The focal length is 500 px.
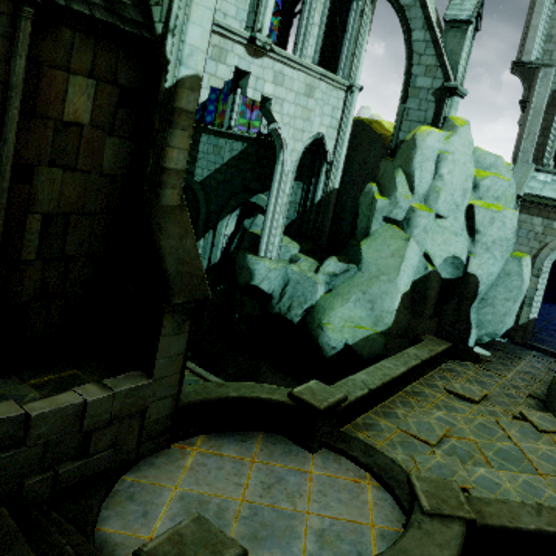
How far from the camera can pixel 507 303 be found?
710 inches

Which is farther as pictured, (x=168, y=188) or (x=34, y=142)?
(x=168, y=188)

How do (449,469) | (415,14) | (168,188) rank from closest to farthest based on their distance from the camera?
(168,188) → (449,469) → (415,14)

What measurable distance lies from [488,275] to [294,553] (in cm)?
1279

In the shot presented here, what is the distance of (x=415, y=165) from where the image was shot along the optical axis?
1625 cm

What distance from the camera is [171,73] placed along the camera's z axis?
8614 millimetres

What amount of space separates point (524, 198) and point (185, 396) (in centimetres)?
1614

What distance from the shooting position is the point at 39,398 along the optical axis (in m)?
8.21

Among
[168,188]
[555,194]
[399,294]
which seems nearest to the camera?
[168,188]

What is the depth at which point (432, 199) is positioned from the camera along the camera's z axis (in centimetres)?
1656

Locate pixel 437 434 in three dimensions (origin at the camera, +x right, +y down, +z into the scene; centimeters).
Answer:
(386, 369, 1197)

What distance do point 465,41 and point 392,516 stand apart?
50.7 feet

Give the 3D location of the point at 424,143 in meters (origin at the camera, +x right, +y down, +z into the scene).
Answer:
(5.03, -4.60, 16.03)

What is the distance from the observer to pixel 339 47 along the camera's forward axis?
64.3 ft

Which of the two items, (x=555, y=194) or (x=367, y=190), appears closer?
(x=367, y=190)

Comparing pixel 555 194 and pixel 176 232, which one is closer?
pixel 176 232

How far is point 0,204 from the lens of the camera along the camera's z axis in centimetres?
773

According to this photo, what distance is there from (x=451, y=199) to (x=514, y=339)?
7679mm

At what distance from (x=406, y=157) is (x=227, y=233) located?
10811 millimetres

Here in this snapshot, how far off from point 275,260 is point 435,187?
670 cm

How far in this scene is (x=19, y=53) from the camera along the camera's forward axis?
7169 mm

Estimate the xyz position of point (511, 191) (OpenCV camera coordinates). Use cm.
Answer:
(931, -342, 1841)

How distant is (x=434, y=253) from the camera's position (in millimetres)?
16973
